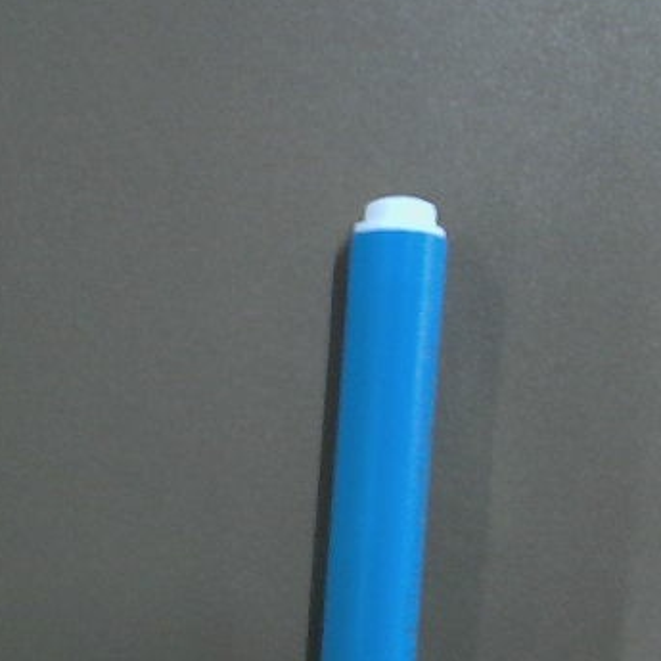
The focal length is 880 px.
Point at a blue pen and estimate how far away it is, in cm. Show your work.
Position in the image: (397, 257)
Opposite edges: (334, 497), (425, 504)
Span in pixels = √((425 − 334)² + (504 − 497)²) = 91 px
Actual span ≈ 1.5 cm
Depth = focal length × actual span ÷ span in pixels = 880 × 1.5 ÷ 91 = 14.5 cm
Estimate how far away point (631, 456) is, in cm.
15.3
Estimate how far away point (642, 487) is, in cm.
15.3
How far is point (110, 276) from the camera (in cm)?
15.2
